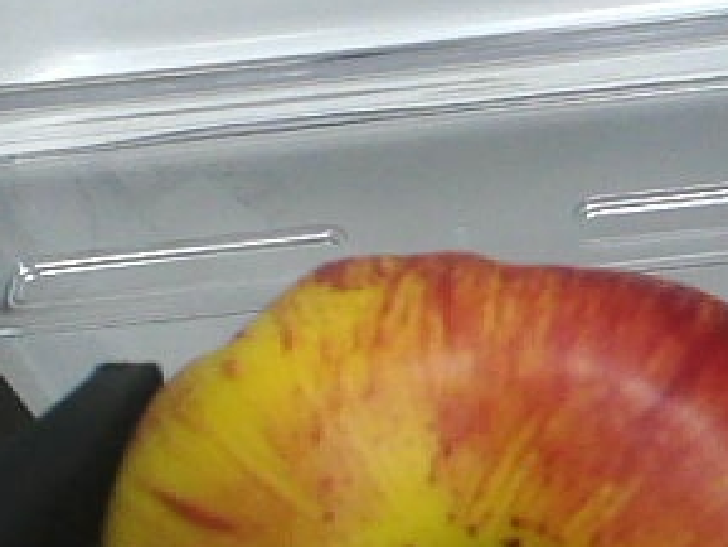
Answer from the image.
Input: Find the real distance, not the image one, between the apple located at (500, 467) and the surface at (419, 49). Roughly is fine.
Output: 17cm
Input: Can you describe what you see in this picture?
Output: A red and yellow apple sits close to the camera in front of a shiny, clear or grey plastic-looking surface with raised ridges, with a dark object at the lower left.
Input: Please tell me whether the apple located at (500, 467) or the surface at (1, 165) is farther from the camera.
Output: The surface at (1, 165)
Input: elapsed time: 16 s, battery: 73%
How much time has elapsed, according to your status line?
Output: The elapsed time is 16 seconds.
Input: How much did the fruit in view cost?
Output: I can't tell from a photo.
